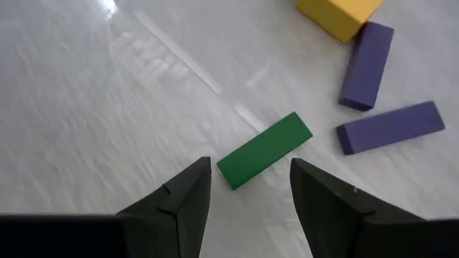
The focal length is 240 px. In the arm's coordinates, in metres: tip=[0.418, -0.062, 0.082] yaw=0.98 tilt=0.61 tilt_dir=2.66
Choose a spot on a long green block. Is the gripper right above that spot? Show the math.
Long green block: pixel (265, 158)
Spot straight below the gripper: (250, 177)
Error right in the image ≈ 0.012 m
Error up in the image ≈ 0.015 m
Image right, in the arm's axes = (cos(yaw), sin(yaw)) = (cos(0.98), sin(0.98)) = (0.557, 0.830)
Image up, in the arm's axes = (-sin(yaw), cos(yaw)) = (-0.830, 0.557)
Move = error right × image right + error up × image up = 0.012 × (0.557, 0.830) + 0.015 × (-0.830, 0.557) = (-0.006, 0.018) m
New position = tip + move = (0.418, -0.062) + (-0.006, 0.018) = (0.412, -0.044) m
Distance to move = √((-0.006)² + 0.018²) = 0.019 m
Lined up (within 0.02 m)? 0.019 < 0.02, so yes
